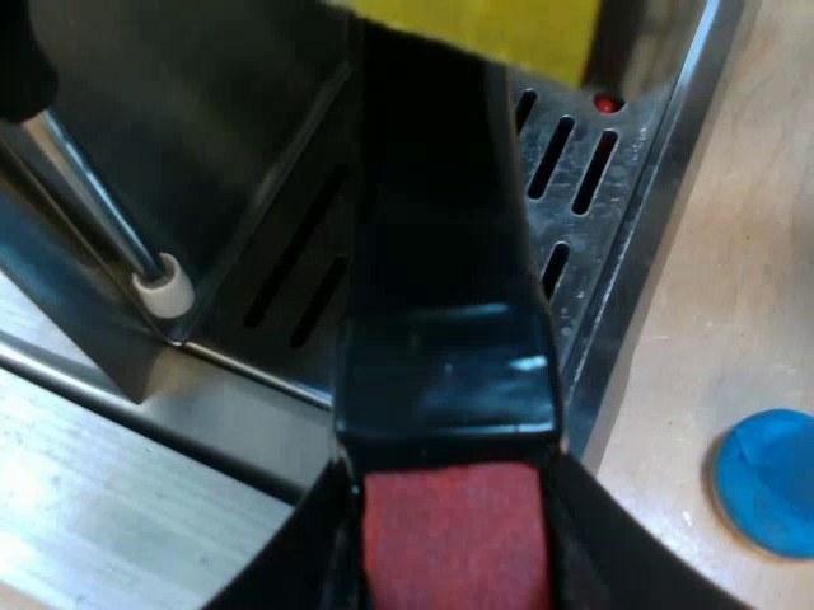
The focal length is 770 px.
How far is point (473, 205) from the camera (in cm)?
9.5
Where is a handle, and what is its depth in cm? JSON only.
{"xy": [447, 319], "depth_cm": 8.6}
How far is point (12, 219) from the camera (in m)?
0.157
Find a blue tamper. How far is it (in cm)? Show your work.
Pixel: (768, 483)
Edges: (758, 412), (758, 548)
Size in the image = 548 − 412 = 136 px
Actual size ≈ 4.5 cm
Depth = focal length × actual size / size in the image = 770 × 4.5 / 136 = 25.5 cm
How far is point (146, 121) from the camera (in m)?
0.184
